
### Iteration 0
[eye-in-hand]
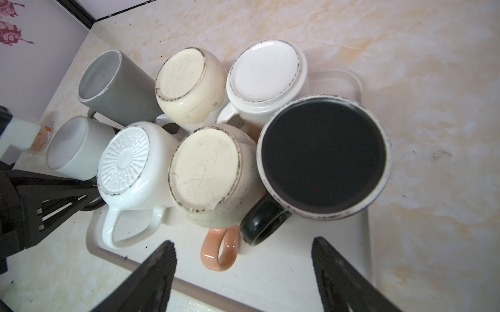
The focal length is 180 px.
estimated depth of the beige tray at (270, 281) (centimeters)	18

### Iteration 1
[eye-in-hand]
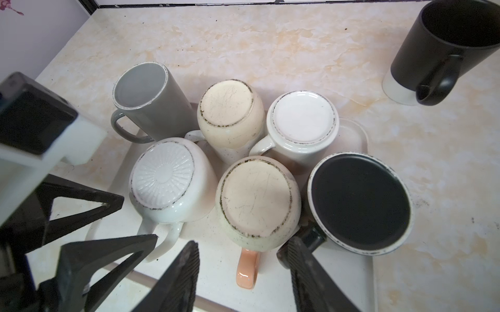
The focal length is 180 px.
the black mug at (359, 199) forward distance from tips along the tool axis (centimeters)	5
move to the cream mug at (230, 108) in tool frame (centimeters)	left: 1 / up: 3 / forward: 15

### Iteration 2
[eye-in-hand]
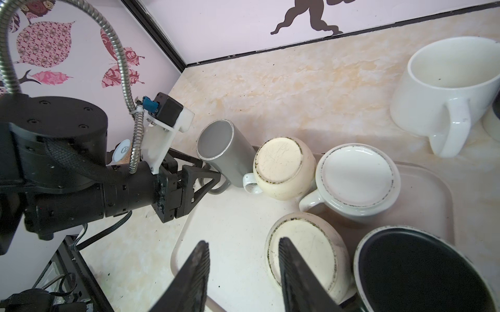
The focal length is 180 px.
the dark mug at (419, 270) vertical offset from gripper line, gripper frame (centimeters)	down: 5
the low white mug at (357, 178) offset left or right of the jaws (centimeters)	right: 13
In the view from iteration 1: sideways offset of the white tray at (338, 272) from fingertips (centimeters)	right: 11

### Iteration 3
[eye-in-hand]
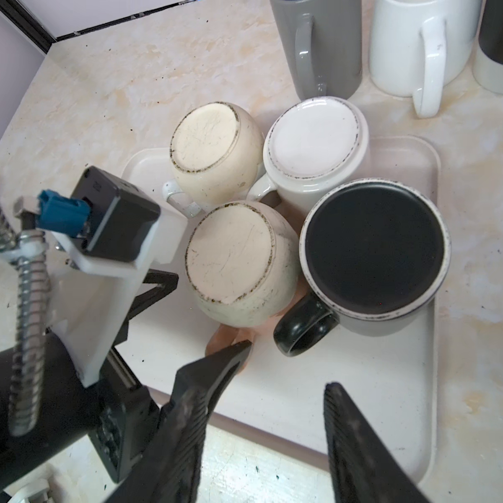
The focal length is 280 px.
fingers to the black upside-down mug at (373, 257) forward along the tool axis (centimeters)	7
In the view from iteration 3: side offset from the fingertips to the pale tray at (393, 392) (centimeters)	right: 10
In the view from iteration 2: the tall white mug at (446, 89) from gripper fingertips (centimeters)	27
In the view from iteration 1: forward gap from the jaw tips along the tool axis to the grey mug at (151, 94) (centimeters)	16
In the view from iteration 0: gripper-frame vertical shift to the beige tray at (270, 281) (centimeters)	down: 11
